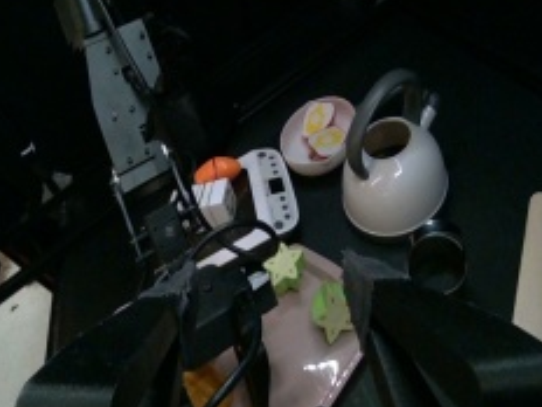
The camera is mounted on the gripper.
Give me the width of the kettle at (393, 181), please. -> 11.0 centimetres, roughly.
